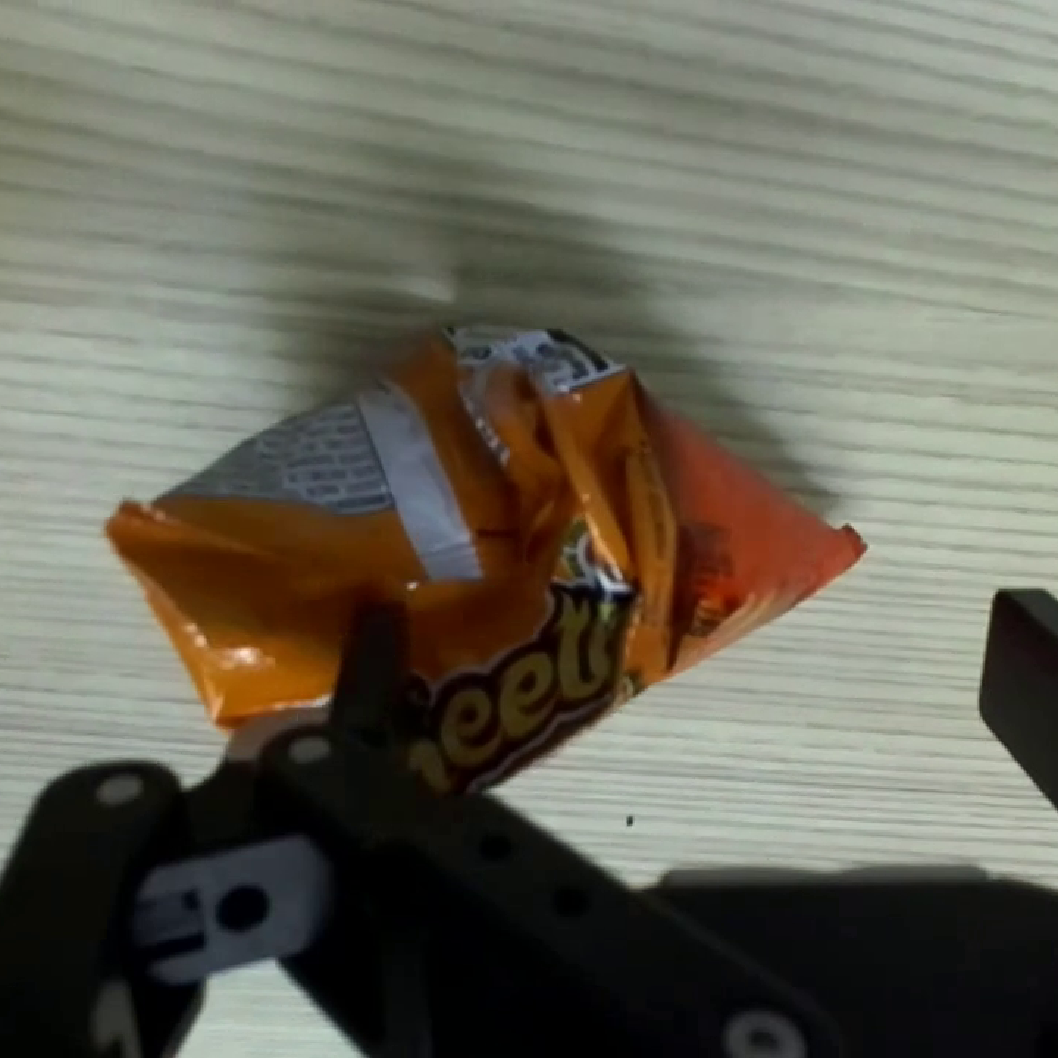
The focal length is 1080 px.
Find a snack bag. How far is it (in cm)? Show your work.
Position in the image: (503, 497)
Opposite edges: (206, 702), (690, 425)
Size in pixels = sqrt((690 - 206)**2 + (702 - 425)**2) = 558 px
True size ~ 8.3 cm
Distance = focal length * true size / size in pixels = 1080 * 8.3 / 558 = 16.1 cm
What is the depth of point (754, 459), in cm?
20.8
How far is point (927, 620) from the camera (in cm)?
22.8
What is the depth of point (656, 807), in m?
0.248
